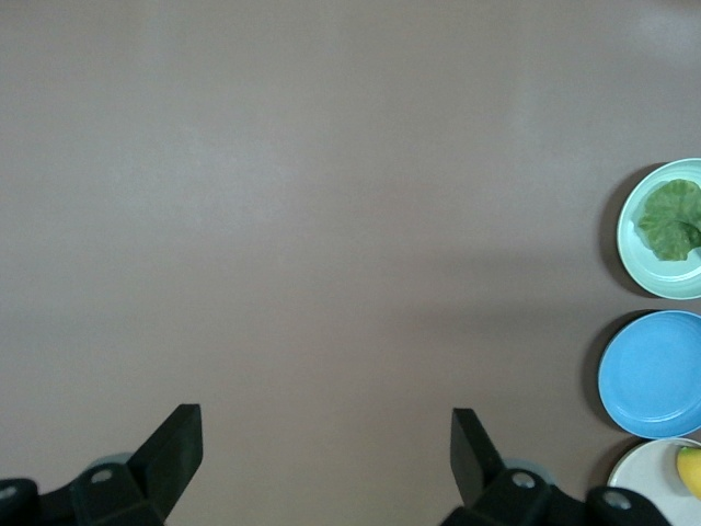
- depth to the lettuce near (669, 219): 59.7 centimetres
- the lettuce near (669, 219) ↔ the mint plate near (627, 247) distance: 6.8 centimetres
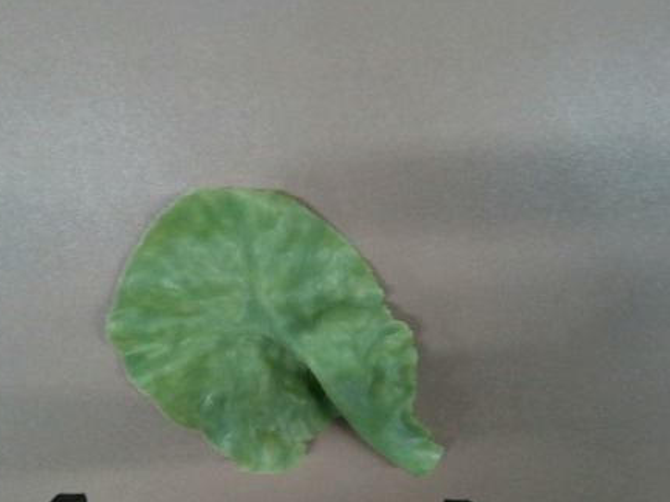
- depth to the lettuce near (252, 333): 24.2 centimetres
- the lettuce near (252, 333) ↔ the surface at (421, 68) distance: 12.3 centimetres
